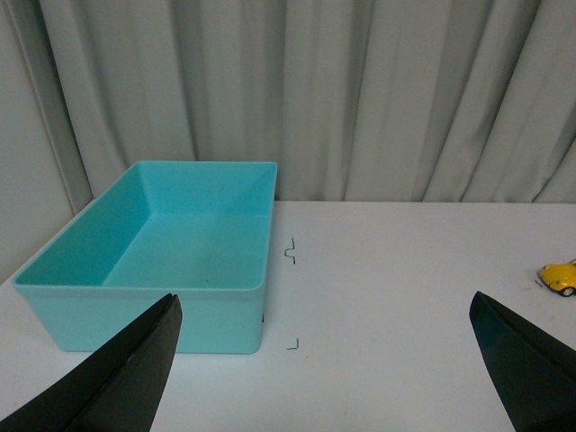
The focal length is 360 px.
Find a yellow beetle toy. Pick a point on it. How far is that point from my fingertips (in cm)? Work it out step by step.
Where the fingertips would meet: at (319, 296), depth ≈ 10.2 cm
Yellow beetle toy: at (559, 276), depth ≈ 47.2 cm
Forward = object depth − fingertip depth = 47.2 − 10.2 = 37.0 cm
Right of the fingertips ≈ 35.2 cm
Down from the fingertips ≈ 5.2 cm
Total distance = √(forward² + right² + down²) = √(37.0² + 35.2² + 5.2²) = 51.3 cm
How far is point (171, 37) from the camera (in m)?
0.504
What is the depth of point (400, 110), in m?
0.570
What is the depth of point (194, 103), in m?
0.568
